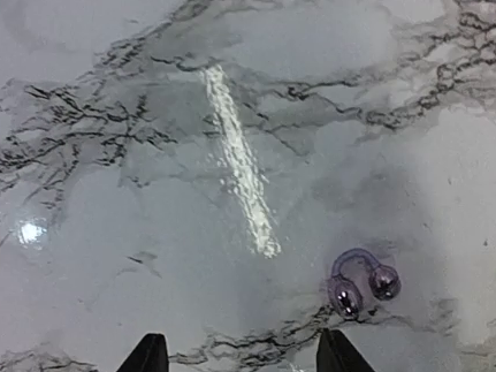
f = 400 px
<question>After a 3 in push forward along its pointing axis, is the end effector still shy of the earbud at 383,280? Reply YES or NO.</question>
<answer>NO</answer>
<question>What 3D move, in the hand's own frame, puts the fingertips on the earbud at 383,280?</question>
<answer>It's 2.2 in right, 0.9 in down and 1.9 in forward in the gripper's frame.</answer>
